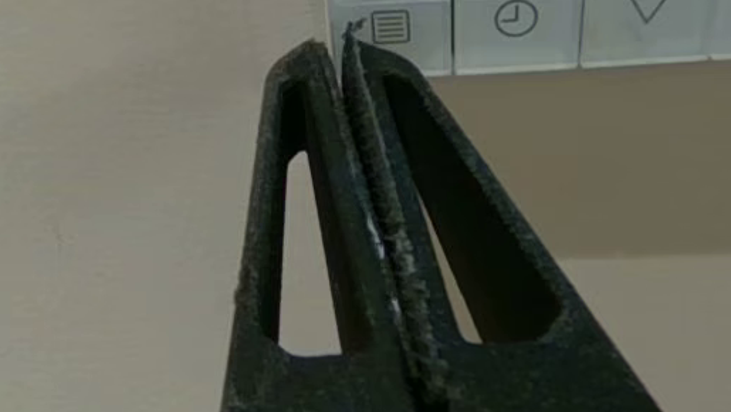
Are the camera and point (694, 104) less than 300 millimetres apart? Reply YES or NO. YES
Ranking point (173, 85) and point (100, 397) by distance from the camera, which comes out farther? point (100, 397)
Tell me the distance between the camera and the menu button at (392, 26). (in mm) 115
How far back from the lens is point (36, 277), in mm? 156
Along the viewing direction, how far away is point (645, 236), in mm? 149
How far does the camera sit from point (78, 31), in mm? 130
Now find how far point (694, 104) is from the menu button at (392, 26). (in mm) 48
